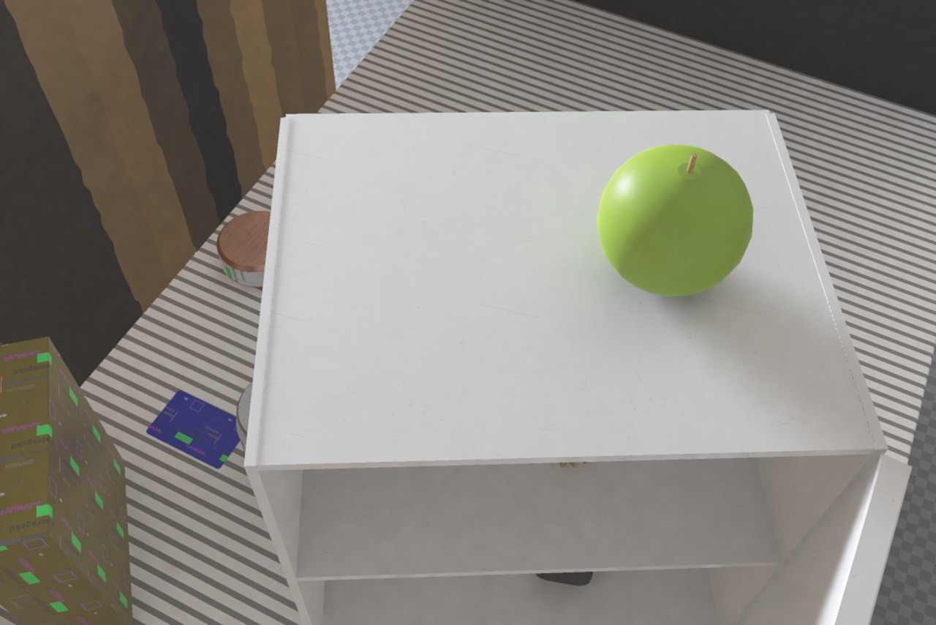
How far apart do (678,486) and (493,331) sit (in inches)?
7.30

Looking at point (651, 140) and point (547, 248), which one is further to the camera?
point (651, 140)

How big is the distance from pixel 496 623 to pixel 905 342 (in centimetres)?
58.1

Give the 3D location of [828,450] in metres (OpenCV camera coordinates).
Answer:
(0.163, 0.062, 0.422)

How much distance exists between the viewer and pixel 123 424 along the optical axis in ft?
2.954

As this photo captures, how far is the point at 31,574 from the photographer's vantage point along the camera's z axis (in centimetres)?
65.3

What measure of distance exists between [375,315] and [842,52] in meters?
0.951

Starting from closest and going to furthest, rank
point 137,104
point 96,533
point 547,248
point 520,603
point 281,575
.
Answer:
point 547,248 → point 520,603 → point 96,533 → point 281,575 → point 137,104

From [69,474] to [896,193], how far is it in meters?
0.944

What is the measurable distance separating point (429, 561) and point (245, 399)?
331 millimetres

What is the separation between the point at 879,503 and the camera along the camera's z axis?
40.7 cm

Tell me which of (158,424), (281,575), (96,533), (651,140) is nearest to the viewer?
(651,140)

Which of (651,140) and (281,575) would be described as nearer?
(651,140)

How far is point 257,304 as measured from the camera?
987mm

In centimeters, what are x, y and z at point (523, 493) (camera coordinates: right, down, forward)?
(3.3, 10.8, 55.8)

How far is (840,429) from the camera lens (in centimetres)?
42.8

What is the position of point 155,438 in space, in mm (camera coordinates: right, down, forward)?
(-300, 121, 893)

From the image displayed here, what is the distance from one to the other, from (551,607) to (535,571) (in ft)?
0.468

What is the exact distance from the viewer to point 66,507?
2.180ft

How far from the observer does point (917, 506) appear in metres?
1.771

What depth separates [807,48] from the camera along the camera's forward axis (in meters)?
1.200

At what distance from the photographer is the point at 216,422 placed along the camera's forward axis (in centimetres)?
90.4

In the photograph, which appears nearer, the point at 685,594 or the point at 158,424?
the point at 685,594
